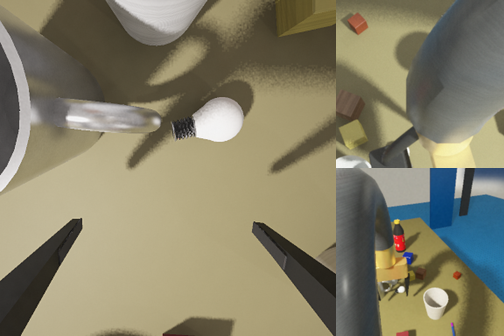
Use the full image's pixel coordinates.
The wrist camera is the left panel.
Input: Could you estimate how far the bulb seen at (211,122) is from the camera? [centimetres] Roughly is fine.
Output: About 13 cm.
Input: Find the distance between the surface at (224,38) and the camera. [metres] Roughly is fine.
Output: About 0.14 m.
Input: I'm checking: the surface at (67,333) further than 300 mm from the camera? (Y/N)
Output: N.
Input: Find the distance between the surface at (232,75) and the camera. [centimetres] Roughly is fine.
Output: About 15 cm.
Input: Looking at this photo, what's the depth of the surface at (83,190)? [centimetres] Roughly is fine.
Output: About 16 cm.
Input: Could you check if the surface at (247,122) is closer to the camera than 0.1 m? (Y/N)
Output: N.
